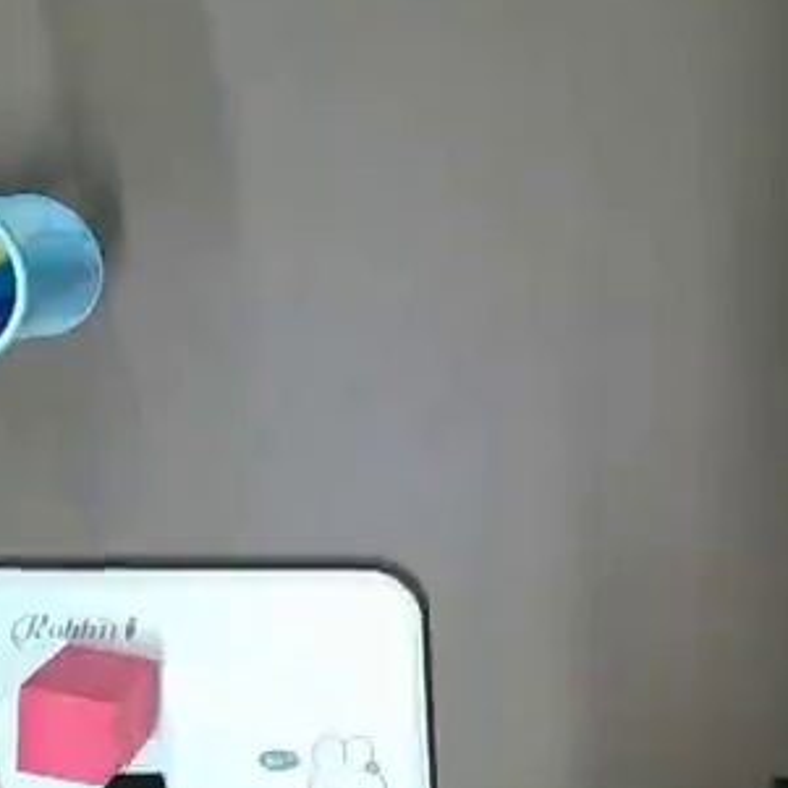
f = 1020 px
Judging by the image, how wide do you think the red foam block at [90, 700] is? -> Something like 8cm.
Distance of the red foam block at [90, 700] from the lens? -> It's roughly 61cm from the lens.
